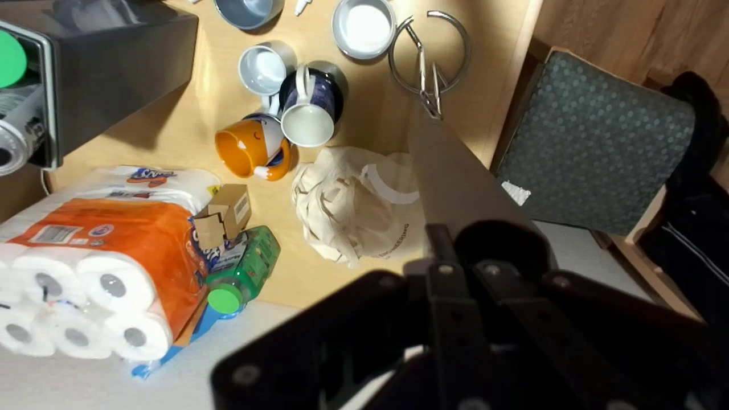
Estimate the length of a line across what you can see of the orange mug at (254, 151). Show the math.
Real size: about 10.0 cm
Edge pixels: (241, 120), (266, 179)
Size in the image = sqrt((266 - 241)^2 + (179 - 120)^2) = 64 px
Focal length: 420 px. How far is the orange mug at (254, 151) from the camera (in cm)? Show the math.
Depth = focal length * real size / size in the image = 420 * 10.0 / 64 = 65.6 cm
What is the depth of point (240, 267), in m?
0.781
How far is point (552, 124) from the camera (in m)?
1.039
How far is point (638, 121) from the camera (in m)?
1.017
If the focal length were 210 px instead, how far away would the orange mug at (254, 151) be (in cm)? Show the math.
Depth = focal length * real size / size in the image = 210 * 10.0 / 64 = 32.8 cm
